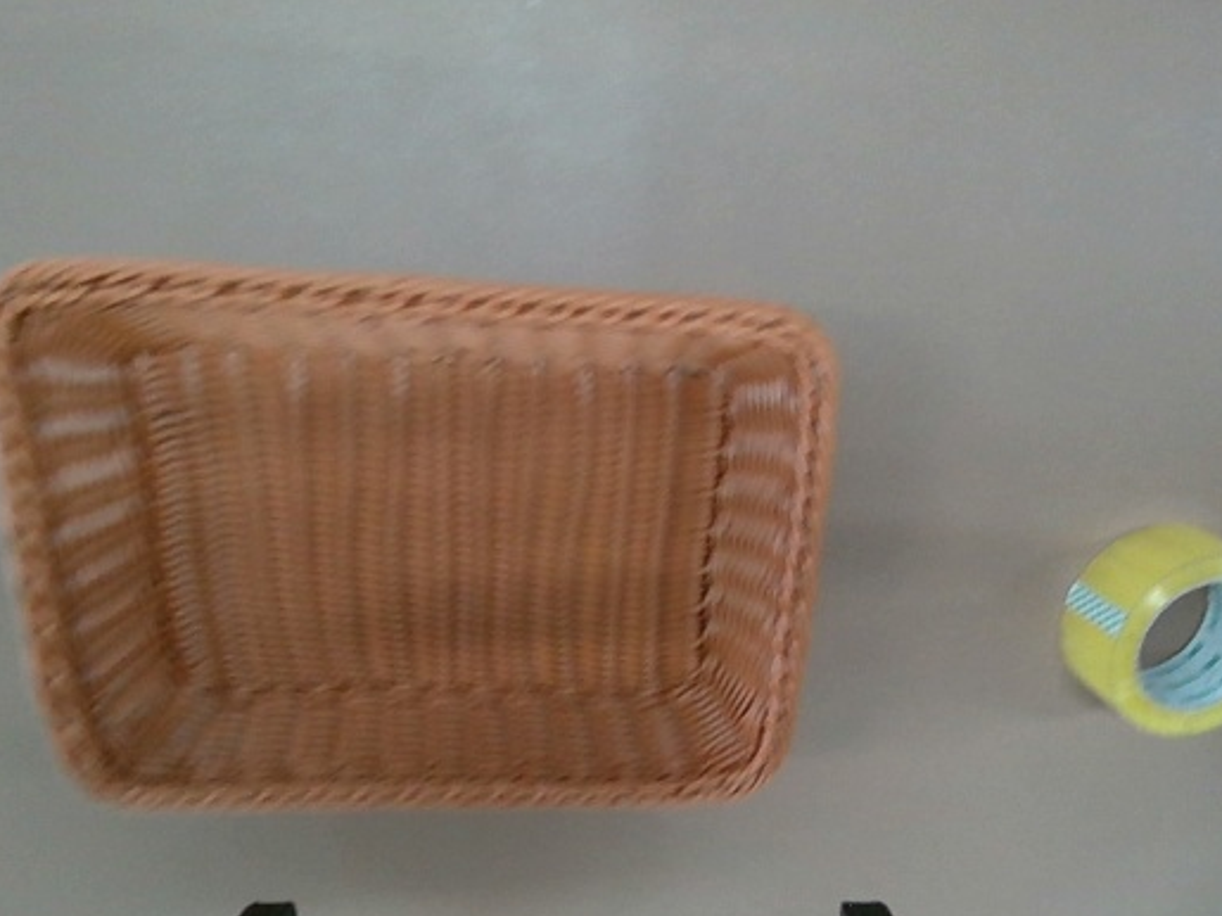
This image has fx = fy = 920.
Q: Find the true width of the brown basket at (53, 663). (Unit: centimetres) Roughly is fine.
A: Roughly 24 centimetres.
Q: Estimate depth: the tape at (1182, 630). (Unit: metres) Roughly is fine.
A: Its depth is about 0.54 metres.
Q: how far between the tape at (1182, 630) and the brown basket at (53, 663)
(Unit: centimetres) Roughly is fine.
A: 60 centimetres
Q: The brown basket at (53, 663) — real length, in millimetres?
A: Somewhere around 345 millimetres.
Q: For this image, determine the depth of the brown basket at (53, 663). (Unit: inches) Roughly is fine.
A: The brown basket at (53, 663) sits about 15 inches away.
